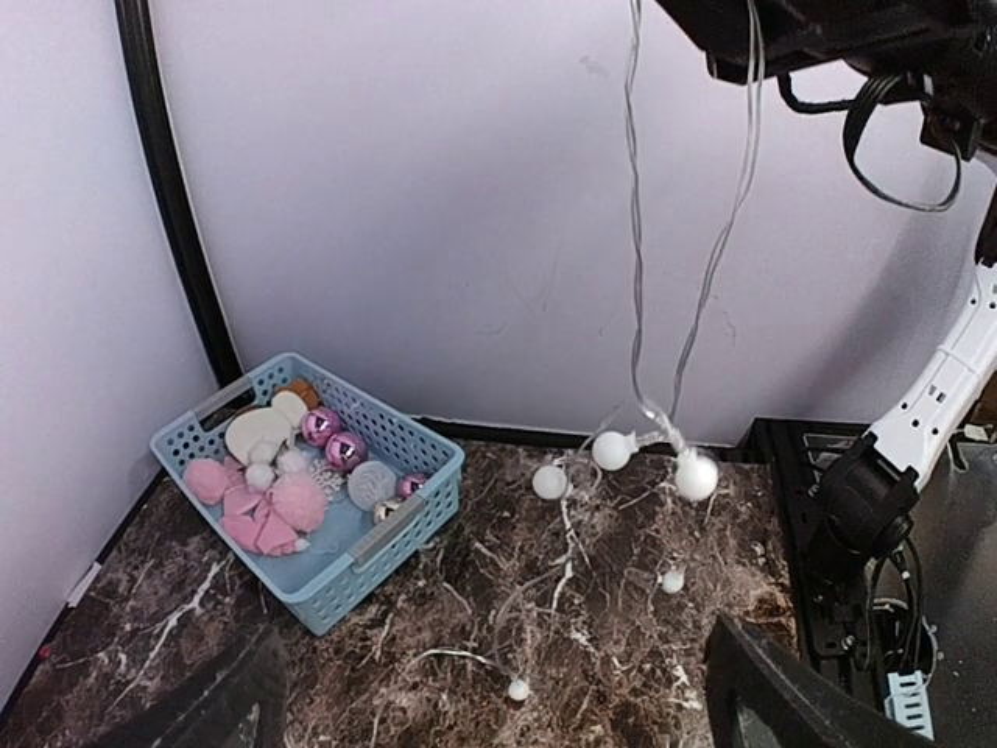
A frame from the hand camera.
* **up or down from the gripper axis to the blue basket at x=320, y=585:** Down.
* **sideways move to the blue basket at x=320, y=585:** Left 5.0 in.
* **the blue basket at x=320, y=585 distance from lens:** 14.4 in.
